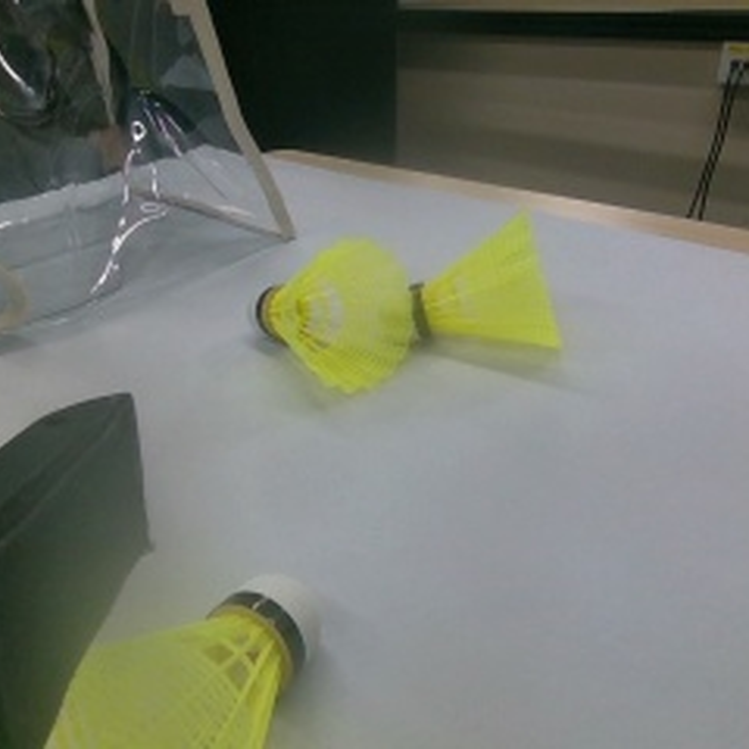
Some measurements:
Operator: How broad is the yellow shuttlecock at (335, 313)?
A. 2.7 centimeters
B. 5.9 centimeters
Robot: B. 5.9 centimeters
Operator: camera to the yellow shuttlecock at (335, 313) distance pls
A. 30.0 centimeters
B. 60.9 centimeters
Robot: A. 30.0 centimeters
